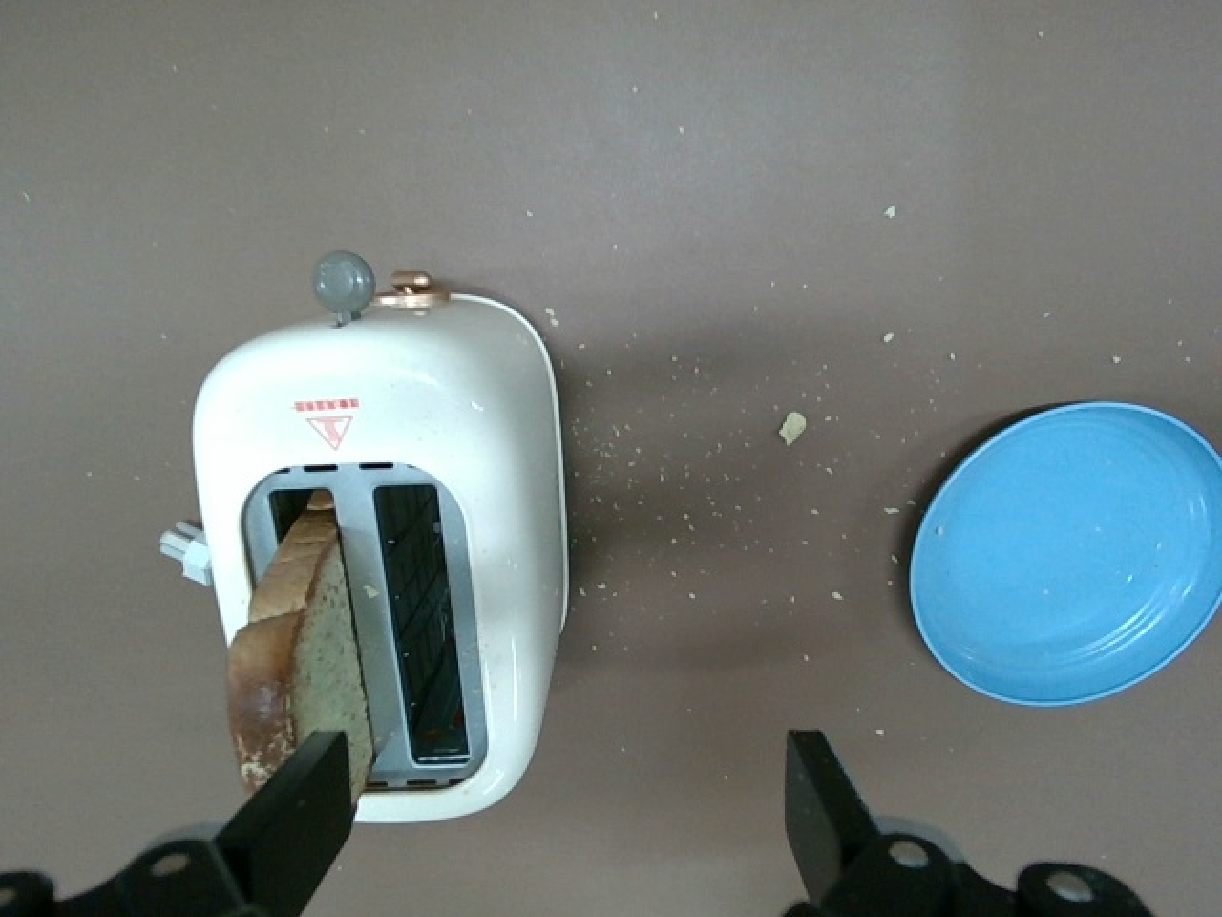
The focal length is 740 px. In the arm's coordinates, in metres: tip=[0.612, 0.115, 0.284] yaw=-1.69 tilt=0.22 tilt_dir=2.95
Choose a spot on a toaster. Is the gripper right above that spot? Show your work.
Toaster: pixel (394, 497)
Where the gripper would land: (606, 424)
Gap right in the picture ≈ -0.082 m
Gap up in the picture ≈ 0.007 m (as if seen from straight overhead; perspective puts the point's pixel below the landing spot)
Picture right, in the arm's axes = (cos(yaw), sin(yaw)) = (cos(-1.69), sin(-1.69)) = (-0.119, -0.993)
Picture up, in the arm's axes = (-sin(yaw), cos(yaw)) = (0.993, -0.119)
Move = gap right · picture right + gap up · picture up = -0.082 · (-0.119, -0.993) + 0.007 · (0.993, -0.119) = (0.017, 0.081) m
New position = tip + move = (0.612, 0.115) + (0.017, 0.081) = (0.629, 0.196) m
Length of the move = √(0.017² + 0.081²) = 0.083 m
Lined up (within 0.02 m)? 0.083 ≥ 0.02, so no
